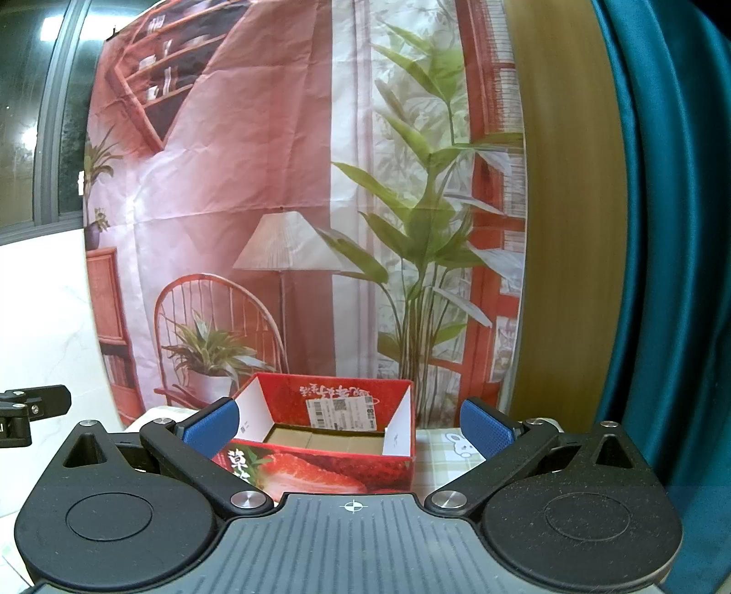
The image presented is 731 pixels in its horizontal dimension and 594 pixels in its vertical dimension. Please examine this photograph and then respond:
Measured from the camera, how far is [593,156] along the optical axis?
1.713 ft

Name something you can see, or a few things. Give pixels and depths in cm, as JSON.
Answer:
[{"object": "open red strawberry-printed cardboard box", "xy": [338, 434], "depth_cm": 67.4}]

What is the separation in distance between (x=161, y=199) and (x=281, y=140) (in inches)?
14.71

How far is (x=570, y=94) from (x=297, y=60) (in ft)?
1.967

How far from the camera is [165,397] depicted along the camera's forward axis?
3.077 ft

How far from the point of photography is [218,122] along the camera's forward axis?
66.7 cm

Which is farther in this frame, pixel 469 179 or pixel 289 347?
pixel 289 347

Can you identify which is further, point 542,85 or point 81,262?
point 81,262

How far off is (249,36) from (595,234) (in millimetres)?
915

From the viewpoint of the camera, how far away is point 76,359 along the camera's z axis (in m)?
0.970

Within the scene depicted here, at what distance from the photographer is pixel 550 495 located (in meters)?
0.053

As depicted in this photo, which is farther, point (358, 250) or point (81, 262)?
point (81, 262)

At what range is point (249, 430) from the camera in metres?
0.595

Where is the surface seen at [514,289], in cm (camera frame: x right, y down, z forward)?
(32.9, -6.2, 64.1)

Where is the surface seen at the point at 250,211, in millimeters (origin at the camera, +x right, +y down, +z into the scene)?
(-224, -238, 703)

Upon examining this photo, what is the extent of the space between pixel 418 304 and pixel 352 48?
586 millimetres

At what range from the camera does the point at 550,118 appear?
1.727 ft

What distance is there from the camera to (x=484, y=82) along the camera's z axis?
0.533 m
